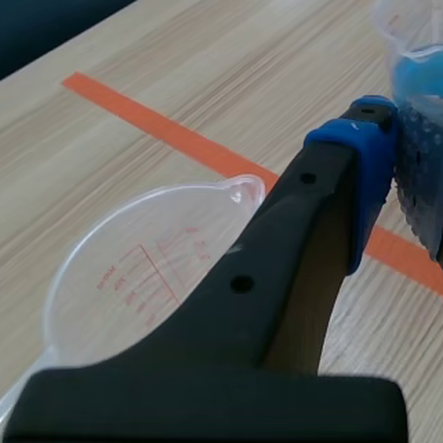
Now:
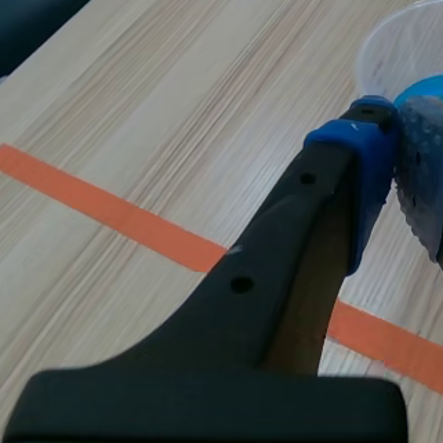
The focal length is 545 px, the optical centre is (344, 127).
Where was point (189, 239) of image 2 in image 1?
[216, 149]
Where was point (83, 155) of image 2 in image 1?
[141, 85]
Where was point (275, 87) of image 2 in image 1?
[309, 53]
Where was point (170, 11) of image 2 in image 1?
out of view
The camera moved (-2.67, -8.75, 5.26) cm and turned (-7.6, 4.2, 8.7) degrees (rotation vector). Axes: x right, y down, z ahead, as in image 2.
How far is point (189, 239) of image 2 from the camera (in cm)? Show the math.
In image 1: (216, 149)
Lens distortion: small
Without the rotation = (216, 149) rotated by (7.6, -4.2, -8.7) degrees = (172, 99)
Parallax in y = 99 - 239 = -140 px
Pixels from centre = 99 - 127 = -28 px
Depth = (focal length * move down - pixels from centre * move ahead) / parallax = (545 * (-8.75) - (-28) * 5.26) / (-140) = (-4768.75 - (-147.28)) / (-140) = -4621.47 / (-140) = 33.0 cm
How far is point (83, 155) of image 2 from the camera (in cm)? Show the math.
In image 1: (141, 85)
Lens distortion: small
Without the rotation = (141, 85) rotated by (7.6, -4.2, -8.7) degrees = (81, 45)
Parallax in y = 45 - 155 = -110 px
Pixels from centre = 45 - 127 = -82 px
Depth = (focal length * move down - pixels from centre * move ahead) / parallax = (545 * (-8.75) - (-82) * 5.26) / (-110) = (-4768.75 - (-431.32)) / (-110) = -4337.43 / (-110) = 39.4 cm
